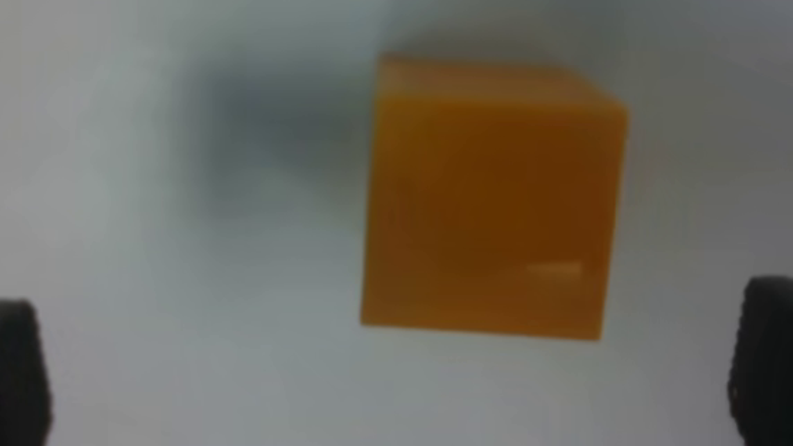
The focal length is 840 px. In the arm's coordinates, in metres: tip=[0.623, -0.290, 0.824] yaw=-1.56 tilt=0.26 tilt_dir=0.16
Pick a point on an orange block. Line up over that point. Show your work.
Orange block: pixel (495, 173)
Going straight down, the gripper lands at: (367, 274)
Offset right in the image ≈ 0.021 m
Offset up in the image ≈ 0.018 m
Image right, in the arm's axes = (cos(yaw), sin(yaw)) = (cos(-1.56), sin(-1.56)) = (0.011, -1.000)
Image up, in the arm's axes = (-sin(yaw), cos(yaw)) = (1.000, 0.011)
Move = offset right · image right + offset up · image up = 0.021 · (0.011, -1.000) + 0.018 · (1.000, 0.011) = (0.018, -0.021) m
Target = tip + move = (0.623, -0.290) + (0.018, -0.021) = (0.641, -0.311) m
Distance to move = √(0.018² + (-0.021)²) = 0.028 m
Lined up before moving (within 0.02 m)? 0.028 ≥ 0.02, so no
